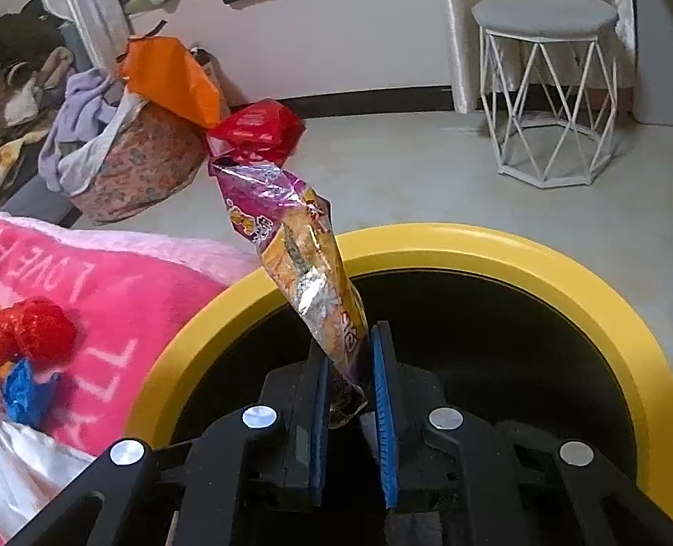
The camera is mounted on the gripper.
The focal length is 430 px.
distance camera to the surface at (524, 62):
966 mm
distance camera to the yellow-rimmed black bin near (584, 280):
189 mm
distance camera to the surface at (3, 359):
265 mm
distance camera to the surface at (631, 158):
949 mm
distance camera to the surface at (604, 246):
809 mm
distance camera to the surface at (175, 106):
1379 mm
